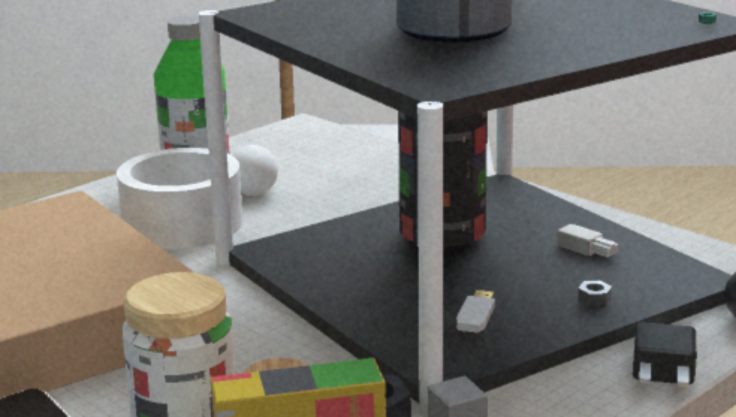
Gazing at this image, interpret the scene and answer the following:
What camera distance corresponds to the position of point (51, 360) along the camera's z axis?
0.801 m

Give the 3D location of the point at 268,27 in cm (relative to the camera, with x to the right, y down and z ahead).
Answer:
(-6.6, -12.0, 86.6)

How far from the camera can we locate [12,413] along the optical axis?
0.768 m

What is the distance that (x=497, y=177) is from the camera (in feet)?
3.612

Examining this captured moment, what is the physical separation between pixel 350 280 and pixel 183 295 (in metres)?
0.225

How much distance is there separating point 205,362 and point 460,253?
301 millimetres

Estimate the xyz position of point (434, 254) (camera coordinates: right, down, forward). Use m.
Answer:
(0.037, 0.026, 0.732)

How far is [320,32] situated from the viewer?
2.795 ft

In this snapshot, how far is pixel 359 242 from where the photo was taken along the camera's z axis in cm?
98.1

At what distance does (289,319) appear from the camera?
0.893m

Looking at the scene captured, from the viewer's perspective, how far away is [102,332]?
0.816 metres

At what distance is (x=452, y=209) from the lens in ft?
3.109

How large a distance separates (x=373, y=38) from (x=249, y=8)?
12.4cm

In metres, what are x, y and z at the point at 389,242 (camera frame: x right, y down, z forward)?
(0.016, 0.026, 0.980)

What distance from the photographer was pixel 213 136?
0.936 meters
